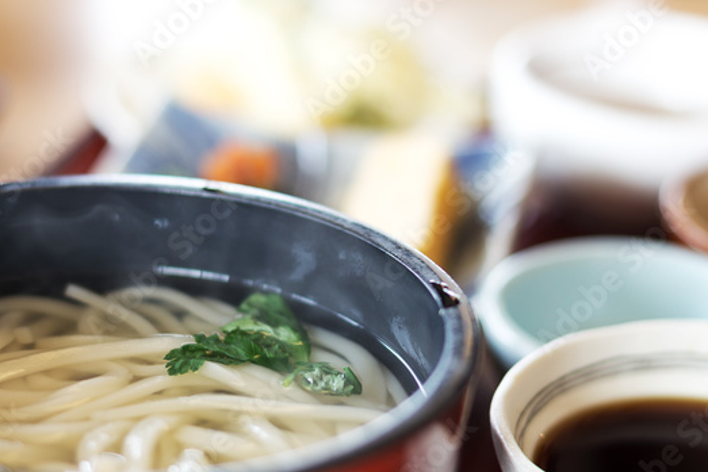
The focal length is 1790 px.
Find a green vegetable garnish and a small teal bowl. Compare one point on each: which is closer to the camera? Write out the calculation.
Green vegetable garnish: pixel (264, 348), depth ≈ 40.8 cm
Small teal bowl: pixel (609, 291), depth ≈ 54.3 cm
Compare the depths: 40.8 < 54.3
Closer: green vegetable garnish
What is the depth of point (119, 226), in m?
0.419
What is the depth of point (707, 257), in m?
0.526
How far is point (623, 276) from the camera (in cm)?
54.3
